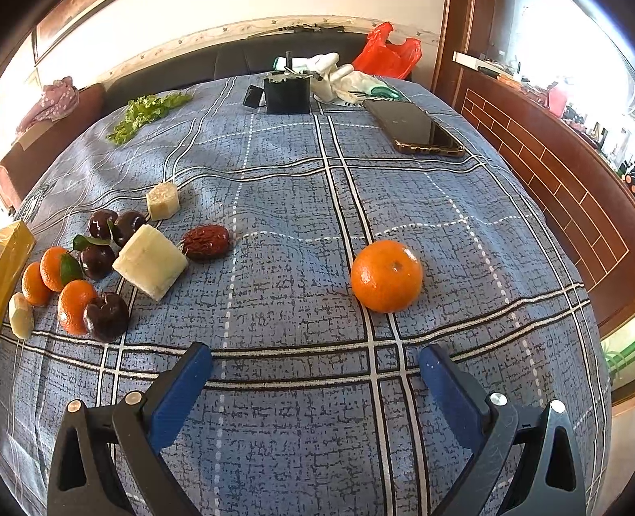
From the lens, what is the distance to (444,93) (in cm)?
106.4

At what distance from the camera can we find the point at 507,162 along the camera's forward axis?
66.4 centimetres

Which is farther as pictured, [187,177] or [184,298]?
[187,177]

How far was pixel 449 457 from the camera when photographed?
0.234ft

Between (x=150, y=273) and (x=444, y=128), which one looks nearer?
(x=150, y=273)

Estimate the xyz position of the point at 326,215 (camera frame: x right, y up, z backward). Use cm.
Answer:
(0.6, 2.8, -16.5)

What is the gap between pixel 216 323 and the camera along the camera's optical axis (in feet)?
0.388

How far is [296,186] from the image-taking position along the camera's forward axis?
0.184m

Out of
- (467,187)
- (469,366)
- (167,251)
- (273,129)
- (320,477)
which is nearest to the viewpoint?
(320,477)

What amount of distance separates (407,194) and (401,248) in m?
0.079

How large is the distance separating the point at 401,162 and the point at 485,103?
991 millimetres

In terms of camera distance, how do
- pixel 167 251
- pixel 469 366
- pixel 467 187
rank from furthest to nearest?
pixel 467 187 → pixel 167 251 → pixel 469 366

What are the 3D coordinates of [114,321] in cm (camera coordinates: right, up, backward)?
(-11.7, -3.4, -10.4)

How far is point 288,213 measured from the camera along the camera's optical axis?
16.7cm

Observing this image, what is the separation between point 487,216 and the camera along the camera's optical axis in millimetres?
160

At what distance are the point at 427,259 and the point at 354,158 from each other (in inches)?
4.64

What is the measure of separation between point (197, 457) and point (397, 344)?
110 millimetres

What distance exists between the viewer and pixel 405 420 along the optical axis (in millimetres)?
87

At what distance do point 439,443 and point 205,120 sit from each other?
0.385 meters

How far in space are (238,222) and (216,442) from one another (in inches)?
5.17

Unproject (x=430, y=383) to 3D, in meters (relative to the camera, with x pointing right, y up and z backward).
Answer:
(0.049, -0.053, -0.089)

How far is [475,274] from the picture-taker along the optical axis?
12.4 centimetres

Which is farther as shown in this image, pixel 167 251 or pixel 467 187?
pixel 467 187
